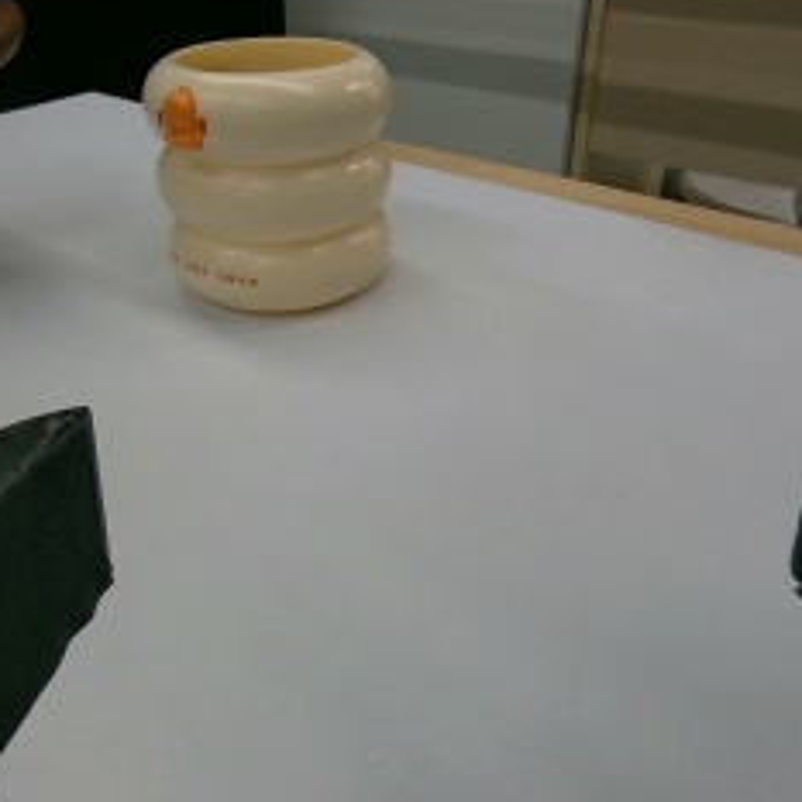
| width of the cup in scene (cm) | 9.6 |
| distance from camera to the cup (cm) | 27.6 |
